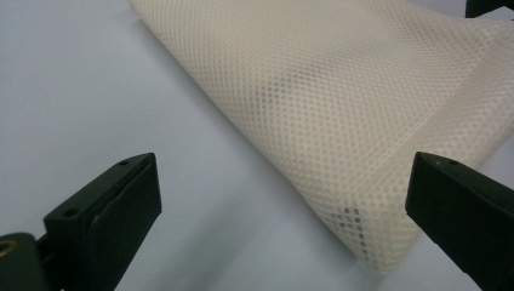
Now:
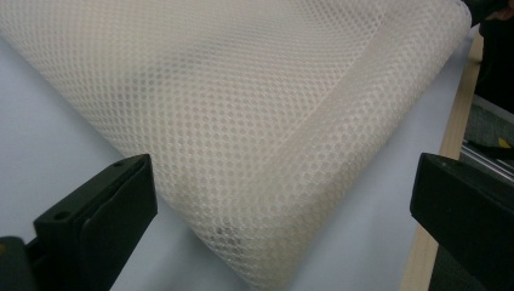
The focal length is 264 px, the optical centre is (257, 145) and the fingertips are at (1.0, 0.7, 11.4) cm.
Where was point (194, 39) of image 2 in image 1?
[314, 53]
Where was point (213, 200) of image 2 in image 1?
[343, 185]
